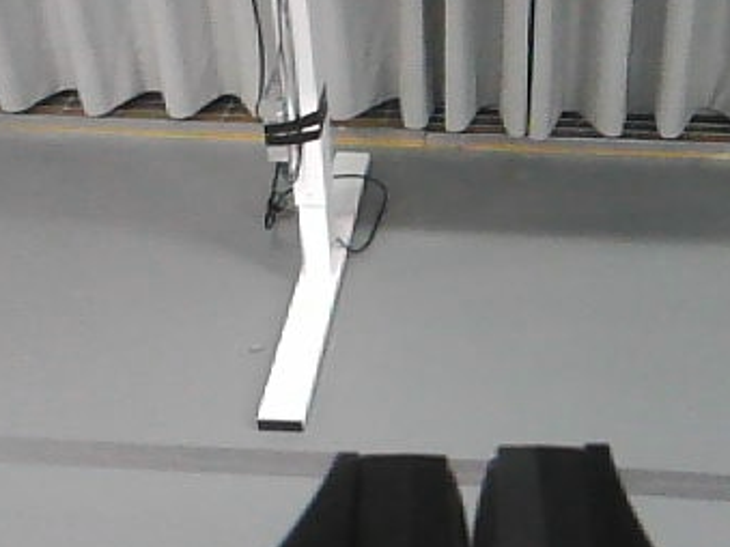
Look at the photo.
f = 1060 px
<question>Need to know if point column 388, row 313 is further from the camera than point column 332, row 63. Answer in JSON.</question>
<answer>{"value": false}</answer>
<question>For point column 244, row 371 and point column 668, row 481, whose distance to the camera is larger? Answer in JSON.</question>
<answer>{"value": "point column 244, row 371"}</answer>
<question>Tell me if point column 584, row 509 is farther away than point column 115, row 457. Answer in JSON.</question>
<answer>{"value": false}</answer>
